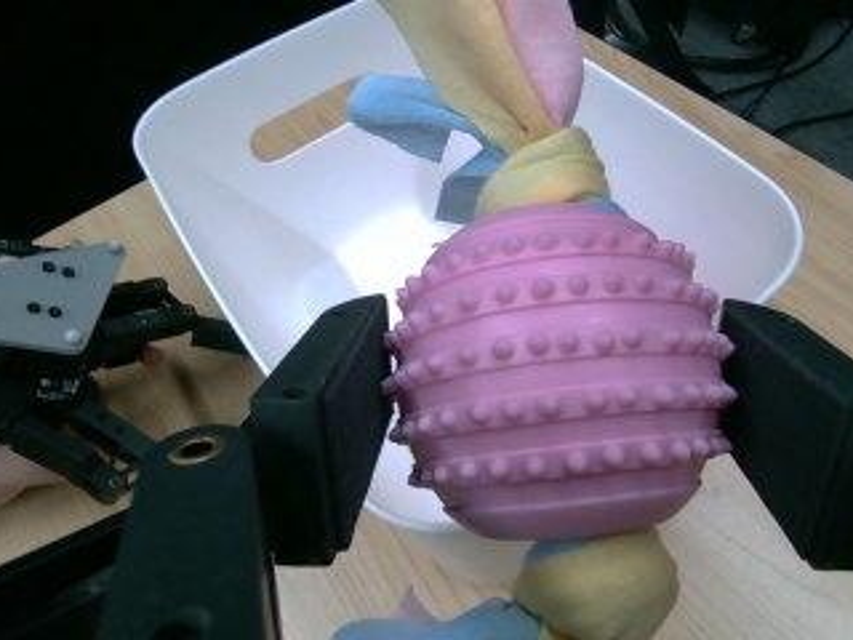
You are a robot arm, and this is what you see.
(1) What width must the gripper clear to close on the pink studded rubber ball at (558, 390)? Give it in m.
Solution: 0.050 m
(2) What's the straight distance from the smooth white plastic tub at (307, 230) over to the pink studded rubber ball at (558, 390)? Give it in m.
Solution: 0.337 m
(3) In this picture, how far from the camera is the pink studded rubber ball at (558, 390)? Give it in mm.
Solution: 73 mm
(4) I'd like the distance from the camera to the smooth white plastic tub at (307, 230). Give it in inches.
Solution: 14.8 in
